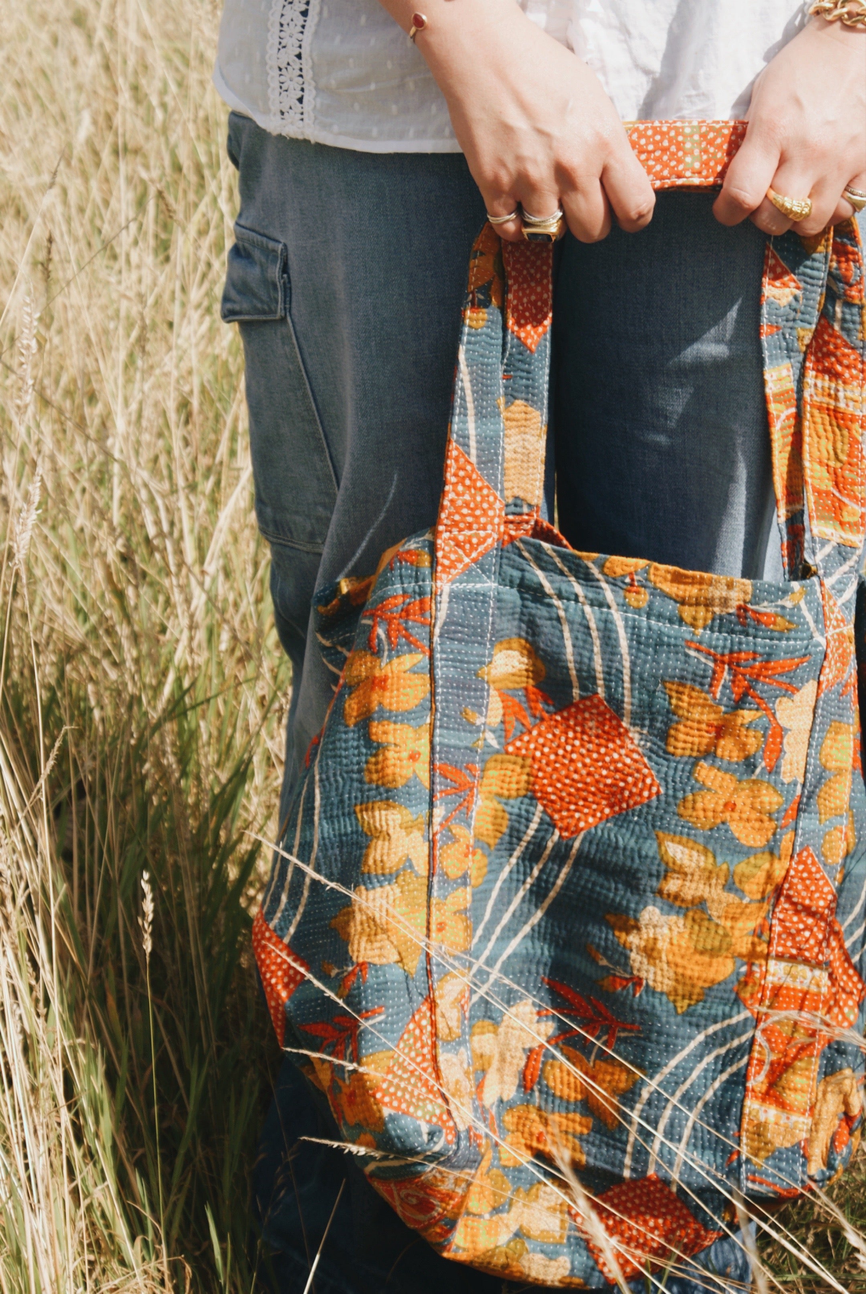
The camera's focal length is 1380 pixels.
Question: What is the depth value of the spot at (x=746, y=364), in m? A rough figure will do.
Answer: Around 0.73 metres.

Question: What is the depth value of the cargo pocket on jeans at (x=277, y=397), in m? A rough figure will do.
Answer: Around 0.84 metres.

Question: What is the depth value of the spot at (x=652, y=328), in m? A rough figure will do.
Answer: Around 0.73 metres.

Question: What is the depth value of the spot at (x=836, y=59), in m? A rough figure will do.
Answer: Around 0.68 metres.

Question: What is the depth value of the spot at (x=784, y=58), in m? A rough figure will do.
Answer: Around 0.68 metres.

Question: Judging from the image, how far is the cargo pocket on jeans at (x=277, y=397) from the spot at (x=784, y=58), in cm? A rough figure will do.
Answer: Close to 34 centimetres.

